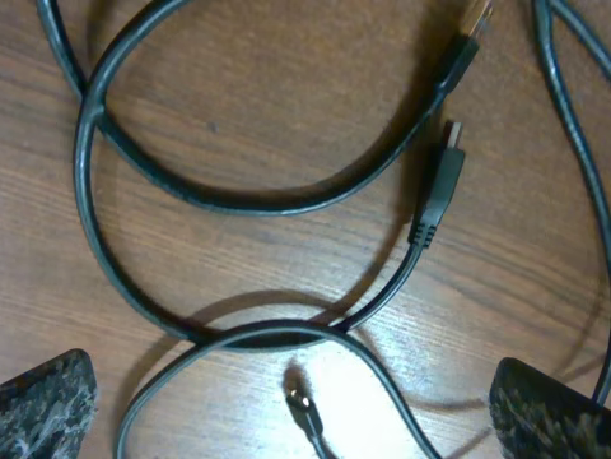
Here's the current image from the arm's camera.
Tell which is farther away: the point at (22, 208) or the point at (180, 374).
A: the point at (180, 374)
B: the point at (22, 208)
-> A
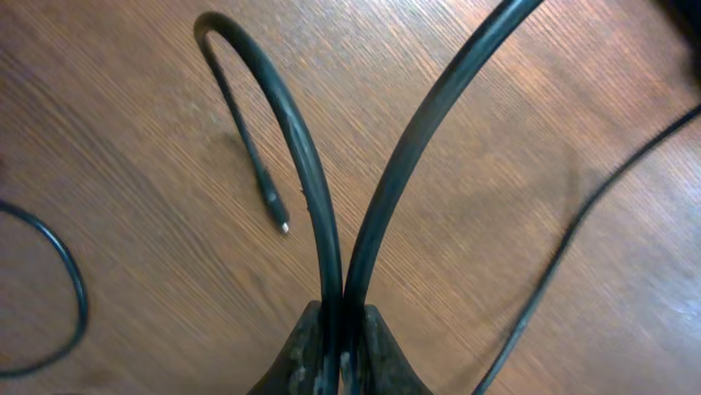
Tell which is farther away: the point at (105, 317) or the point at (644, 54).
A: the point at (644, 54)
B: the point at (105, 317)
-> B
